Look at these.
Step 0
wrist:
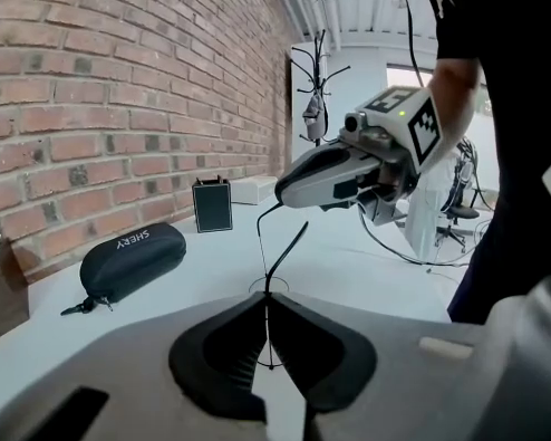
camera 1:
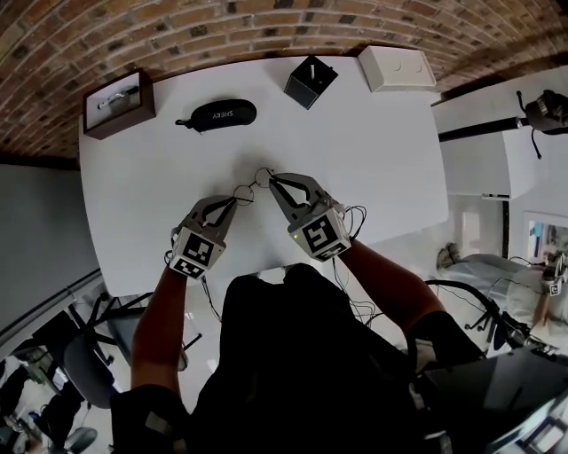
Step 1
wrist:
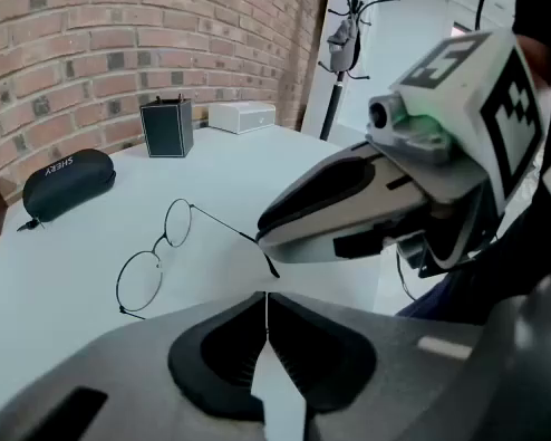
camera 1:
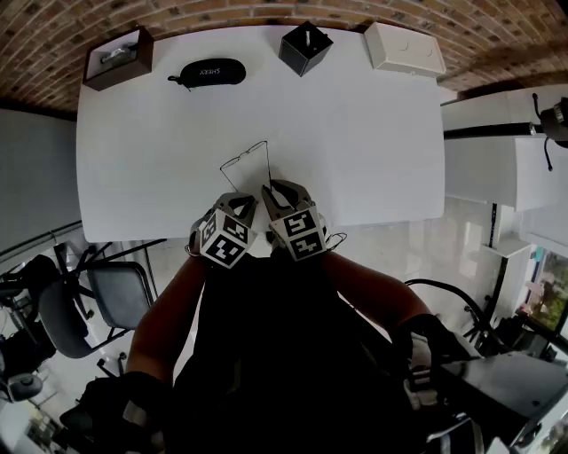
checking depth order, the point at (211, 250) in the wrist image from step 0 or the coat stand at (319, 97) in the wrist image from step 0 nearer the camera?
point at (211, 250) in the wrist image from step 0

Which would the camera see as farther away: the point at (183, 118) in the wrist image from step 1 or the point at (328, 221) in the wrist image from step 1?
point at (183, 118) in the wrist image from step 1

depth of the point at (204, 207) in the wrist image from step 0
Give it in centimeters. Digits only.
36.7

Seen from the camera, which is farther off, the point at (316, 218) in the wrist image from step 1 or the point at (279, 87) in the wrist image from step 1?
point at (279, 87) in the wrist image from step 1

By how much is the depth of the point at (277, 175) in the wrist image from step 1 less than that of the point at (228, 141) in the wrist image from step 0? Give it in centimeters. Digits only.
31.1

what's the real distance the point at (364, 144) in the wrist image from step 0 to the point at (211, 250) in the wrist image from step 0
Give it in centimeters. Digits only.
30.5

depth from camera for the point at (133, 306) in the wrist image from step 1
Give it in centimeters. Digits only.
12.0

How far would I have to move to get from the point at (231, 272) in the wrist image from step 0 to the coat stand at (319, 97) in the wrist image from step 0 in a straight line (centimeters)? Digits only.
106.7

